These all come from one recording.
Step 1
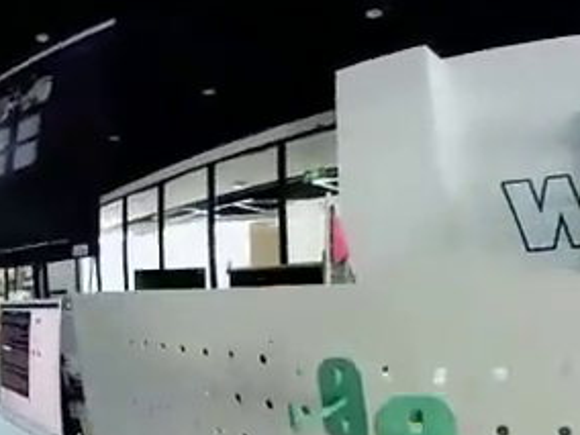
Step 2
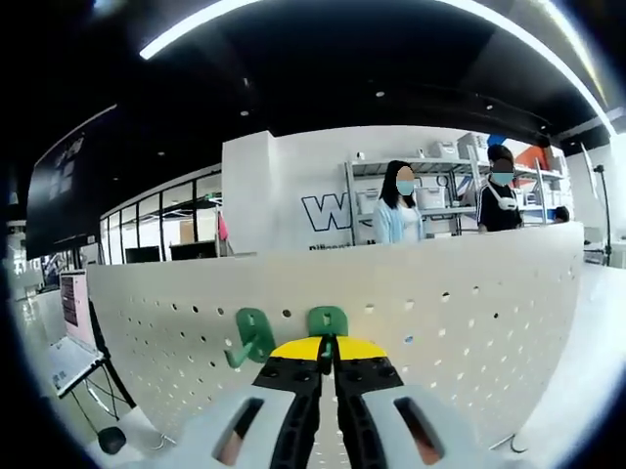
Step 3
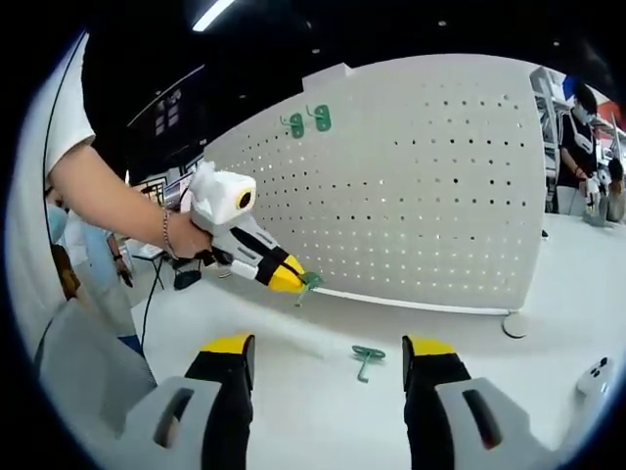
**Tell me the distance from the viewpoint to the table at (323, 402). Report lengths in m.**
0.18

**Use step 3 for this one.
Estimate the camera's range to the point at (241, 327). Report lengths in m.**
0.33

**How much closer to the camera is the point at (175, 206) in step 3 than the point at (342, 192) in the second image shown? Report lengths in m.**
1.80

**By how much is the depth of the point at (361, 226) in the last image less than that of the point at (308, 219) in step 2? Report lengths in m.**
2.33

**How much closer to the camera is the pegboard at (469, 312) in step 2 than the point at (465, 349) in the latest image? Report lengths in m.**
0.09

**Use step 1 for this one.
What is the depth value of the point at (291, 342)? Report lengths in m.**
0.22

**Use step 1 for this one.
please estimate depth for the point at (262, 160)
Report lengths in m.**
4.29

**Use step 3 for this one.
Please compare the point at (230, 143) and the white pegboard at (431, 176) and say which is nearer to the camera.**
white pegboard at (431, 176)

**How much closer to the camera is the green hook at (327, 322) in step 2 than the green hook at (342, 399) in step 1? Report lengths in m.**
0.07

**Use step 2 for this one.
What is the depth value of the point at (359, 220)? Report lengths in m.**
2.07

